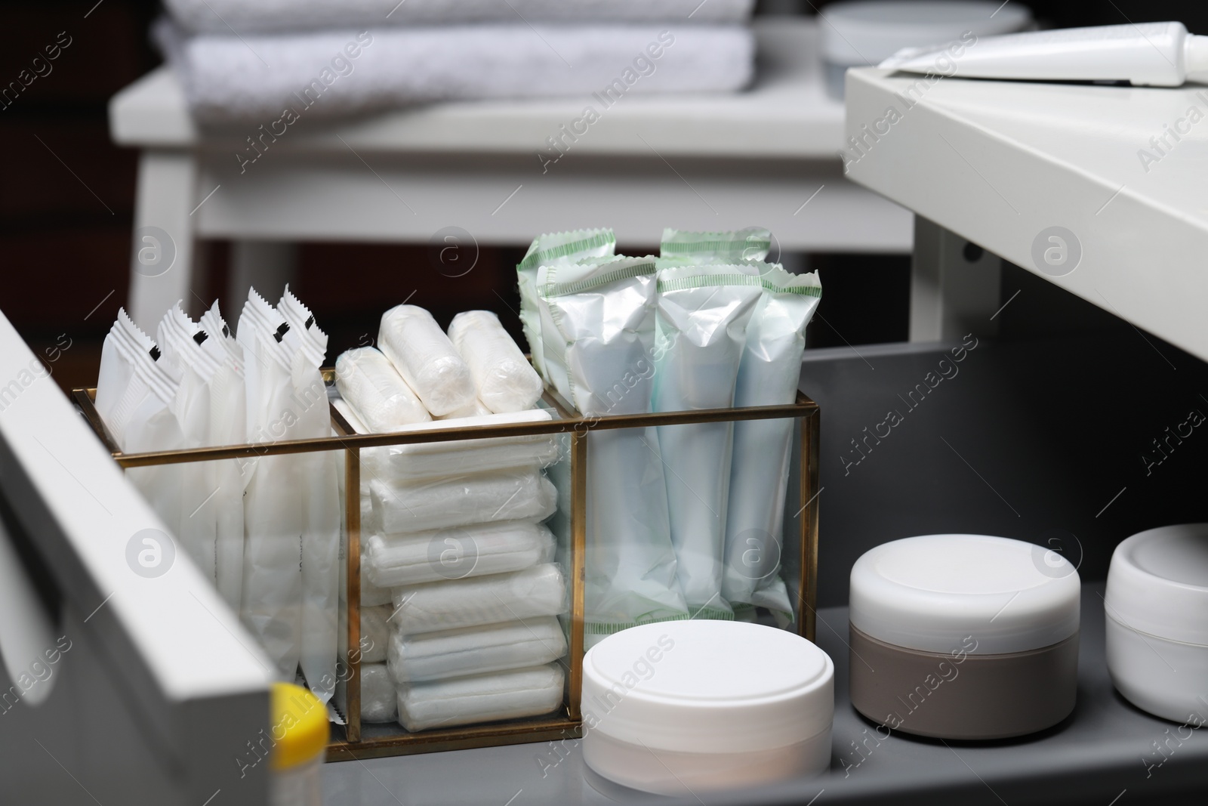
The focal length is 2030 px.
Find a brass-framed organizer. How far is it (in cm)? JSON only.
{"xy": [574, 538], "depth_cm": 60.8}
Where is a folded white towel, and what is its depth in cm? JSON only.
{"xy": [446, 66], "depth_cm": 107.0}
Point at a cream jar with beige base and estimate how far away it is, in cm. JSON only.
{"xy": [964, 636], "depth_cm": 58.8}
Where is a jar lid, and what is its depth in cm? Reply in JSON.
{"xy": [708, 687], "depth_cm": 55.9}
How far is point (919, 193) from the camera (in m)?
0.68
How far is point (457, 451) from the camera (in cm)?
58.5
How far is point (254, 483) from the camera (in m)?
0.58
